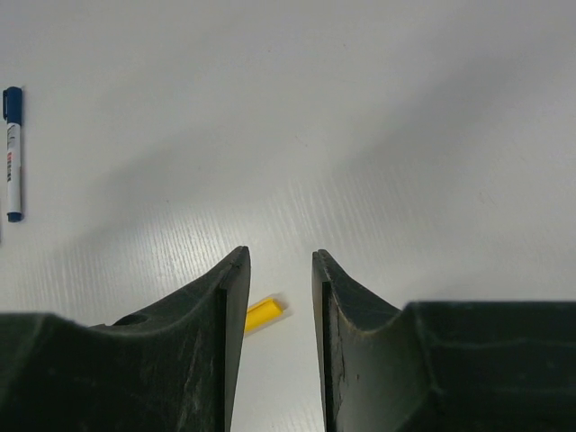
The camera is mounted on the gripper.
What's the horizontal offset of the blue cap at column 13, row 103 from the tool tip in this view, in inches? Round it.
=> Left: 11 in.
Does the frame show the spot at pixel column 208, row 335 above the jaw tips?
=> No.
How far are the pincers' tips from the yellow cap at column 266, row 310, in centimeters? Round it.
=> 11 cm.
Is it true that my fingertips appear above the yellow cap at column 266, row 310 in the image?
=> Yes.
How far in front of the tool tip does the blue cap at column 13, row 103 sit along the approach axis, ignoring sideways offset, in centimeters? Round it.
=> 23 cm.
